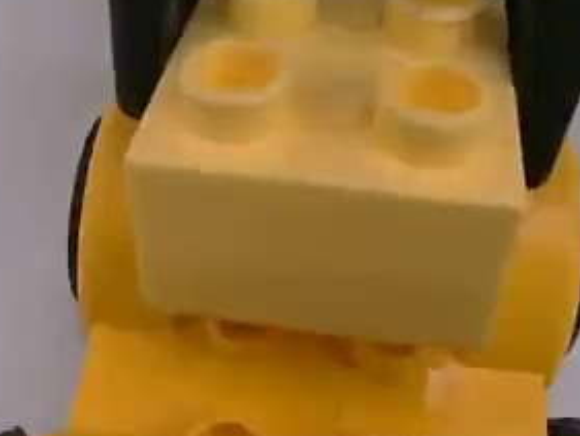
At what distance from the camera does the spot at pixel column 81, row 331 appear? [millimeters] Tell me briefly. Somewhere near 110 millimetres.
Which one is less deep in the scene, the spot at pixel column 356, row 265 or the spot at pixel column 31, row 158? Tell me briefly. The spot at pixel column 356, row 265 is the nearer one.
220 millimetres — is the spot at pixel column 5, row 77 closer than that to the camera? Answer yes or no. Yes
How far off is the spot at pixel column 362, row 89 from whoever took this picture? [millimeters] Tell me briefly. The spot at pixel column 362, row 89 sits about 73 millimetres away.
